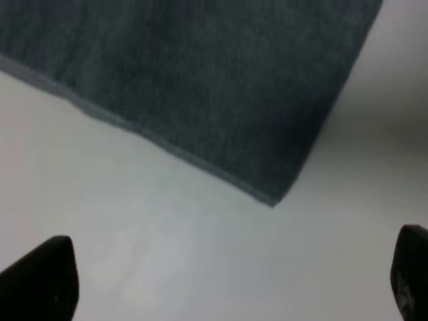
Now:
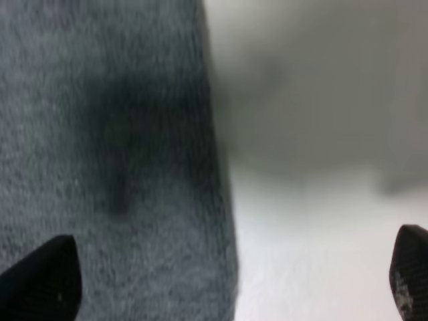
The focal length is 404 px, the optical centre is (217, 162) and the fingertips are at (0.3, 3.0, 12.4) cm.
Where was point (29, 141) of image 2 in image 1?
[243, 51]
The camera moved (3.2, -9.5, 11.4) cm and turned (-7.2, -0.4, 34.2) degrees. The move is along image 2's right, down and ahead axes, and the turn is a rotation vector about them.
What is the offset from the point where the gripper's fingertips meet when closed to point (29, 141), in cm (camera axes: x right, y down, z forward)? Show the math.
In image 1: (243, 51)
Lens distortion: small
With the camera's turn undone = (243, 51) rotated by (7.2, 0.4, -34.2) degrees = (162, 1)
Parallax in y = 1 - 141 = -140 px
Pixels from centre = 1 - 162 = -161 px
Depth = (focal length · move down - pixels from centre · move ahead) / parallax = (404 · (-9.5) - (-161) · 11.4) / (-140) = (-3838 - (-1835.4)) / (-140) = -2002.6 / (-140) = 14.3 cm
Right of the camera = (x - centre x) · depth / focal length = (29 - 217) · 14.3 / 404 = -6.7 cm
Down from the camera = (y - centre y) · depth / focal length = (141 - 162) · 14.3 / 404 = -0.7 cm
Offset = (right, down, depth) - fingertips = (-6.7, -0.7, 14.3) - (0.3, 3.0, 12.4) = (-7.0, -3.7, 1.9) cm
Between the fingers? no
